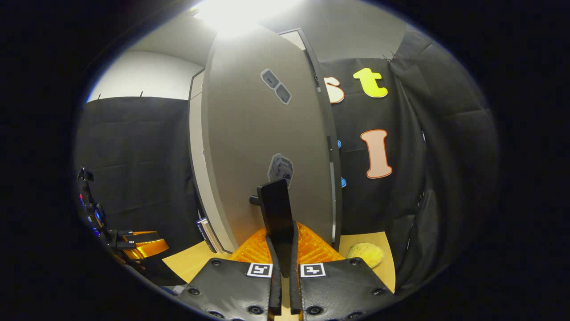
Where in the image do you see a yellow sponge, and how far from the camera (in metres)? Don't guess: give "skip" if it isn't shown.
(365, 255), 0.430 m
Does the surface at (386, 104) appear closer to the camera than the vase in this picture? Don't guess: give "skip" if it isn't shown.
skip
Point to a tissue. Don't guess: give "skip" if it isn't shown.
skip
